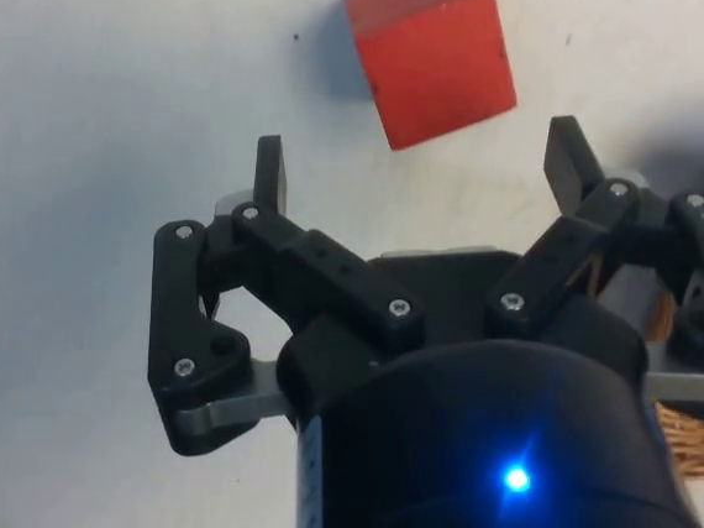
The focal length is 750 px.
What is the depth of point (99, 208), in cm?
35.7
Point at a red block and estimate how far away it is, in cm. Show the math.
Position in the image: (432, 46)
Edge pixels: (365, 74), (500, 23)
Apparent size = sqrt((500 - 365)^2 + (74 - 23)^2) = 144 px
Real size ≈ 5.0 cm
Depth = focal length * real size / apparent size = 750 * 5.0 / 144 = 26.0 cm
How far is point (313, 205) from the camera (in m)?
0.36
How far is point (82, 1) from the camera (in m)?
0.30
